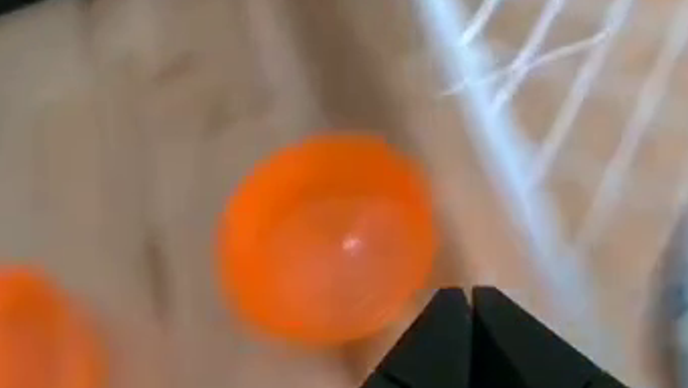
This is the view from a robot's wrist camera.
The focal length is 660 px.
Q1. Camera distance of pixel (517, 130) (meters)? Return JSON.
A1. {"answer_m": 0.404}

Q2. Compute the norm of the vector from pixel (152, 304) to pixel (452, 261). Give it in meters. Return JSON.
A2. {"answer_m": 0.186}

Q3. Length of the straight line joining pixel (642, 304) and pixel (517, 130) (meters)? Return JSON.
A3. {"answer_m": 0.130}

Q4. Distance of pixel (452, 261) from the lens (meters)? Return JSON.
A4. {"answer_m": 0.377}

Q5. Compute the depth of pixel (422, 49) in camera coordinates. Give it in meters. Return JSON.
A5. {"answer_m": 0.450}

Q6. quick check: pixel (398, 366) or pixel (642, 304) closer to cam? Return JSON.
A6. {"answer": "pixel (398, 366)"}

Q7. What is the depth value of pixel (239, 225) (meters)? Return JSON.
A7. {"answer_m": 0.373}

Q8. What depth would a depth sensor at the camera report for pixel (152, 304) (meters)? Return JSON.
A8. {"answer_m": 0.413}

